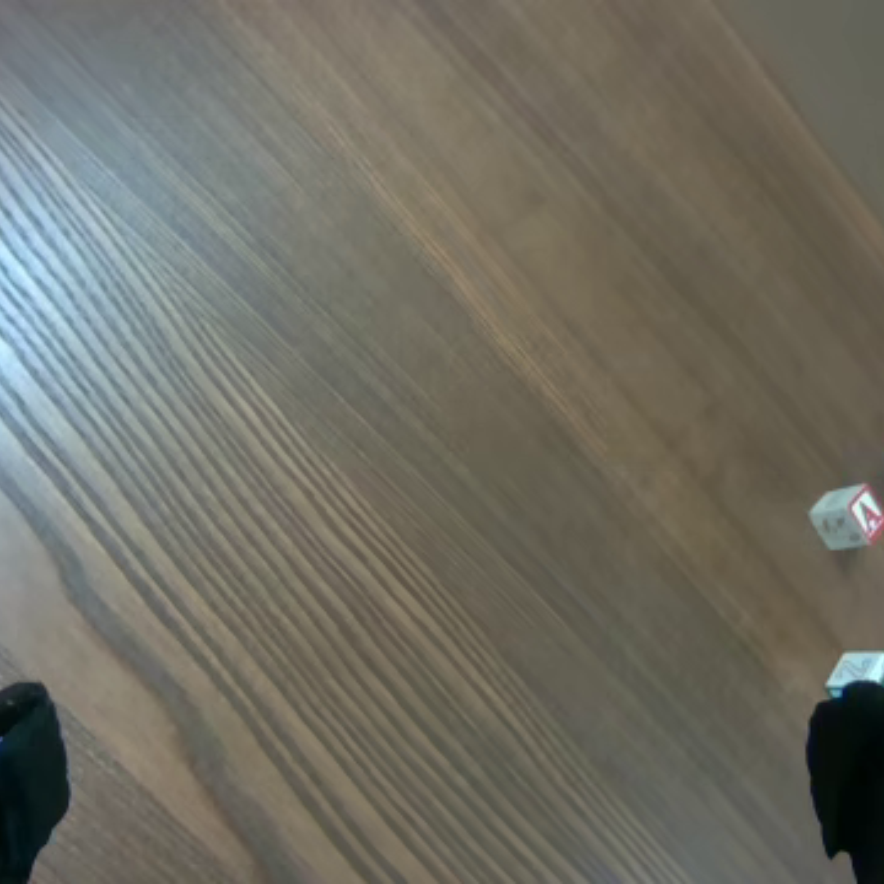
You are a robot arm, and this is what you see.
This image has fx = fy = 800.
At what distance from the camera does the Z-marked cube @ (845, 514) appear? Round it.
Somewhere near 50cm.

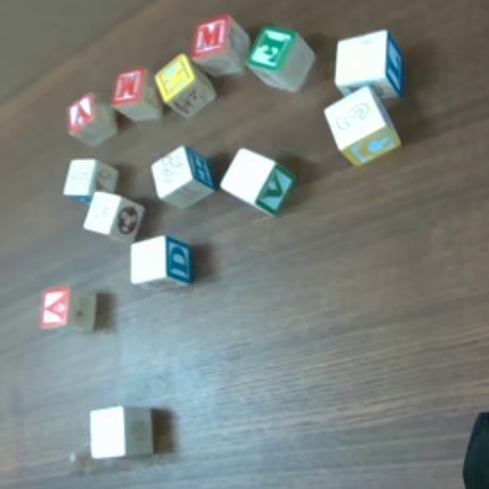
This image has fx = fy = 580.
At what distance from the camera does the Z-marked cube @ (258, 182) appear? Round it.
Somewhere near 36cm.

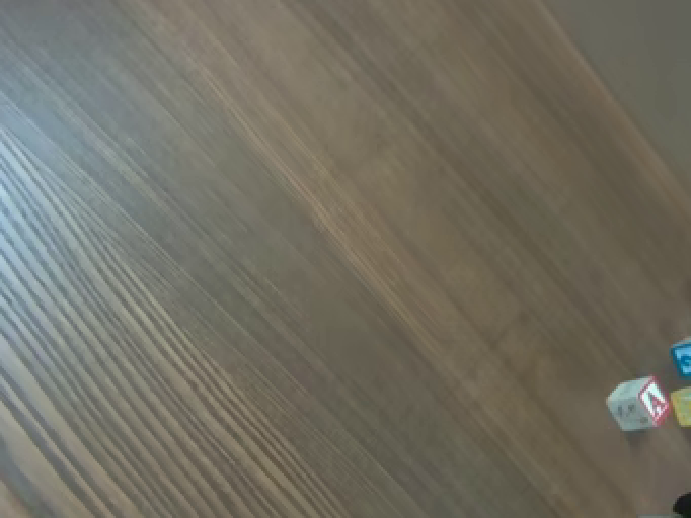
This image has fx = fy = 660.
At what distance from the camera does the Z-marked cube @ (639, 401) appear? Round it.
Somewhere near 50cm.

